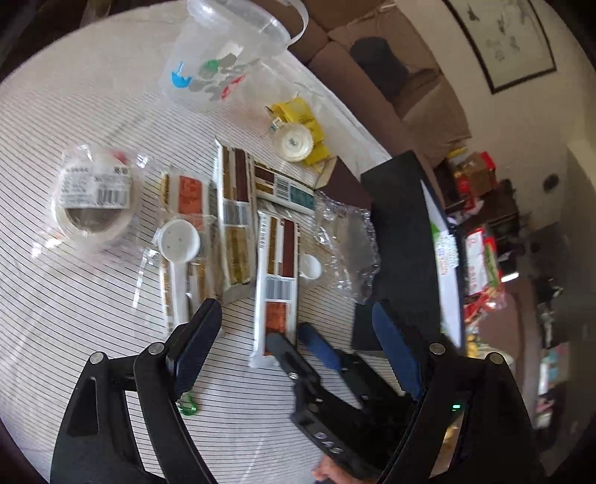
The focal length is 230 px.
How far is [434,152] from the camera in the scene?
1402 millimetres

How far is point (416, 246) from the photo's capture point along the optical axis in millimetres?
265

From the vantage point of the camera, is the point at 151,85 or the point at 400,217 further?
the point at 400,217

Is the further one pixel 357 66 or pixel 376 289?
pixel 357 66

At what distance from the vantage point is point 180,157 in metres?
0.175

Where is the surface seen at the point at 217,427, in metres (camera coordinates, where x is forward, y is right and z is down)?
(0.127, -0.062, 0.146)

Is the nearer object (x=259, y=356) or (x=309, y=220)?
(x=259, y=356)

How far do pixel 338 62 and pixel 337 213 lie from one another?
85.9 centimetres

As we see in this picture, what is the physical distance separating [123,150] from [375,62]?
131.1cm

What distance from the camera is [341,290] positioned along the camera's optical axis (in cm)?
27.7

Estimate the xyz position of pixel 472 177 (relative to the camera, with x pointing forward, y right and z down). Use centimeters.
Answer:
(166.8, 168.4, -60.5)

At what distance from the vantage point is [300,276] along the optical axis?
0.694ft

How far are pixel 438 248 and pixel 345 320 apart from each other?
385 mm

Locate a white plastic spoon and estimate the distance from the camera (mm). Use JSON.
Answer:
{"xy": [175, 257], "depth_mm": 125}

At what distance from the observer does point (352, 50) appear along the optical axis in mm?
889

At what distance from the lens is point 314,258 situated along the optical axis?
23.0 cm

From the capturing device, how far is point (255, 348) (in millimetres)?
169

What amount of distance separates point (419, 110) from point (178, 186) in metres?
1.624
